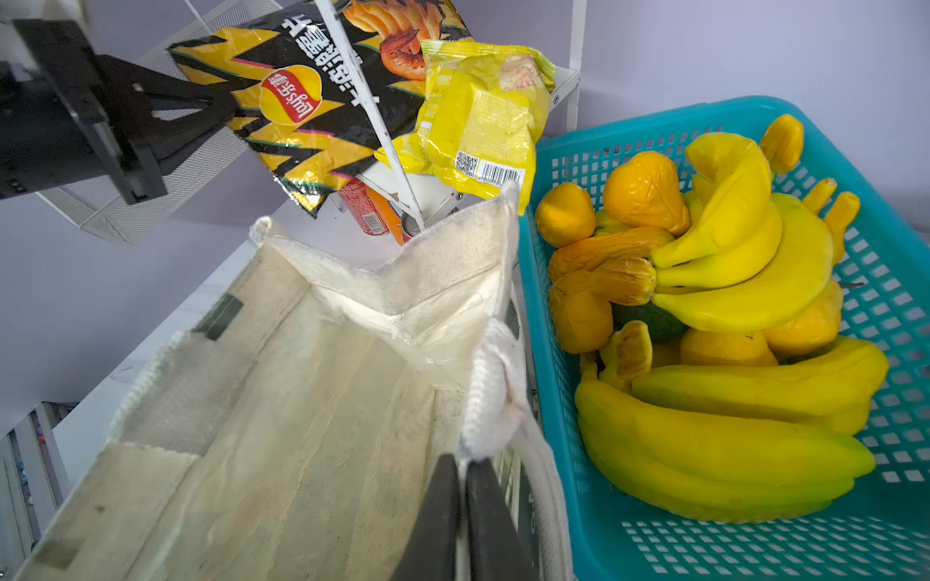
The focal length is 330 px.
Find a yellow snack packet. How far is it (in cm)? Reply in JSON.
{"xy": [482, 115], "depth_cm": 22.7}
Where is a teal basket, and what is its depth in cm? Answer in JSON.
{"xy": [760, 553], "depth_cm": 18.9}
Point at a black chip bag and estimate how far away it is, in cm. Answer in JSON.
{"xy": [302, 122], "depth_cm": 28.1}
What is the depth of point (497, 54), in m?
0.245
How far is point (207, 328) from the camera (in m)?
0.137
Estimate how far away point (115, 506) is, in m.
0.116
